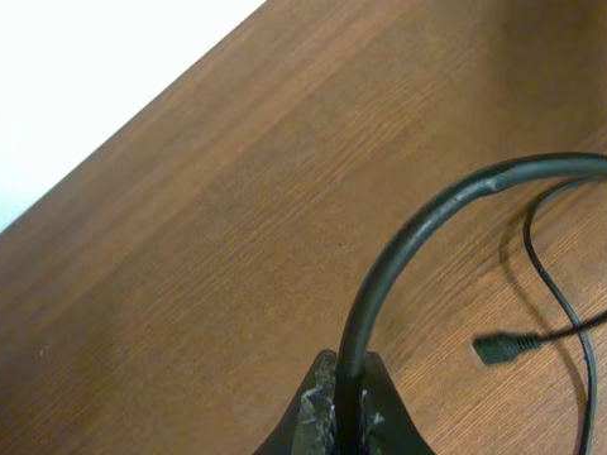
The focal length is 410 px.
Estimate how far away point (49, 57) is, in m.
0.398
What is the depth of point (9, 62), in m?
0.380
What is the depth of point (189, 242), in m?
0.436
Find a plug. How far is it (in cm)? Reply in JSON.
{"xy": [500, 346], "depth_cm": 34.2}
